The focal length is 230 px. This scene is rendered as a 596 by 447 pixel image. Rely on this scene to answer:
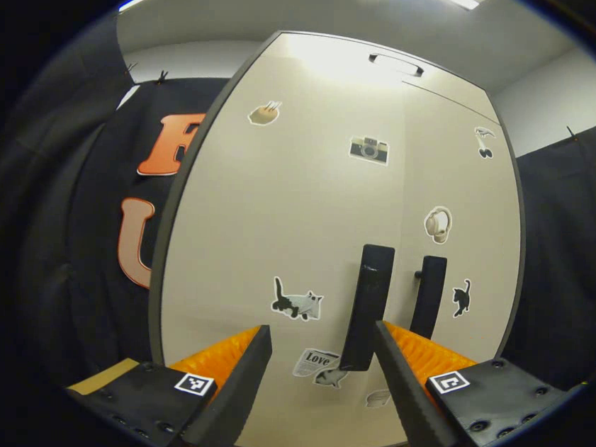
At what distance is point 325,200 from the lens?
0.243 meters

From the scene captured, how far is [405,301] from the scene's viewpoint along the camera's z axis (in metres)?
0.216

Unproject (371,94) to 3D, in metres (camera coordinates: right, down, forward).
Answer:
(0.109, -0.230, 0.288)

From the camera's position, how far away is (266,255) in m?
0.229

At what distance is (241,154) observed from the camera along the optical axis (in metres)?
0.252

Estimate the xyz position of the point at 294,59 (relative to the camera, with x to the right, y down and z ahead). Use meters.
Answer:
(-0.017, -0.340, 0.313)

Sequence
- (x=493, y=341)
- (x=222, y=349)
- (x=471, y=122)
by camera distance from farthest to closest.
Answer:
(x=471, y=122) > (x=493, y=341) > (x=222, y=349)

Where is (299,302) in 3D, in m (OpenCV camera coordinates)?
(0.000, 0.091, 0.217)

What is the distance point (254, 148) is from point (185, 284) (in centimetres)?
19.3

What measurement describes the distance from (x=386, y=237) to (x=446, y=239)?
83 millimetres

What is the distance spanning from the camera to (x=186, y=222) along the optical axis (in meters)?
0.236

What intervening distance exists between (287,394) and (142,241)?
2.348ft

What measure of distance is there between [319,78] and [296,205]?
0.250 metres

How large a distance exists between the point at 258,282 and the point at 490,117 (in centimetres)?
54.5

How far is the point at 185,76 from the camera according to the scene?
32.83 inches

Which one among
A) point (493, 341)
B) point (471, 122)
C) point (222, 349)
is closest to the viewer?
point (222, 349)

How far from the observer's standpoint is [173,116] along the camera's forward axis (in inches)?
29.83

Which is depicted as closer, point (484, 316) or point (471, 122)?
point (484, 316)

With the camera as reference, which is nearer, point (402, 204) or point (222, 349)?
point (222, 349)

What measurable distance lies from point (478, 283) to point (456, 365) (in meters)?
0.228

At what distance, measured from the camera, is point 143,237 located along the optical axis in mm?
653

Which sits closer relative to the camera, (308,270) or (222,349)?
(222,349)

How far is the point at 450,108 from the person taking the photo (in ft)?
0.956
